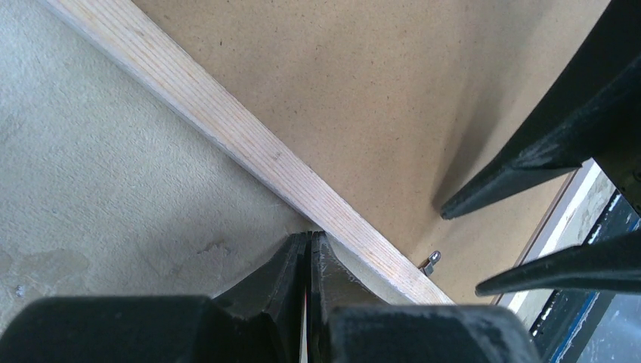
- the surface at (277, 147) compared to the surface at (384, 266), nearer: surface at (277, 147)
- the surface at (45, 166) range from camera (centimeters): 10.1
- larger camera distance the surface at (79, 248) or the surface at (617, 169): surface at (617, 169)
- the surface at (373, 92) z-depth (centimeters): 14.4
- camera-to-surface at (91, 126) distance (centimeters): 10.4
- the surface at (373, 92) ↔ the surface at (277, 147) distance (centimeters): 5.2
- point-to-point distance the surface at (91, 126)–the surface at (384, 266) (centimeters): 13.2
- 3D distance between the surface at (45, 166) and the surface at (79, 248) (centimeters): 2.9
